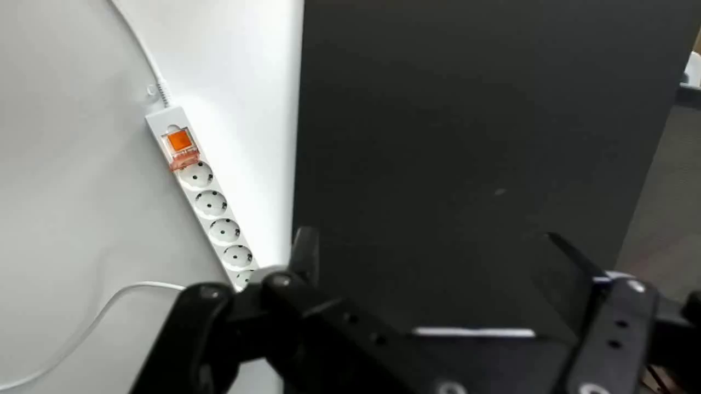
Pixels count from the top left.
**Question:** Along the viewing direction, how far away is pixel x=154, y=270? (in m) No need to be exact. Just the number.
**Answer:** 0.57

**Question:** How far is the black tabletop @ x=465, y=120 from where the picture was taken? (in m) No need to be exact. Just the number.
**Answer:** 0.58

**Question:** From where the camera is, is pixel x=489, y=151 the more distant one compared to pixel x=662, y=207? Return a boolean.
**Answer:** false

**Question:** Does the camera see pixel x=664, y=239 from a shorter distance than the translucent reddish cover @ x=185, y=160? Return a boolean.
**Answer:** false

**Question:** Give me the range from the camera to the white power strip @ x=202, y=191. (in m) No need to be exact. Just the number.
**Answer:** 0.51

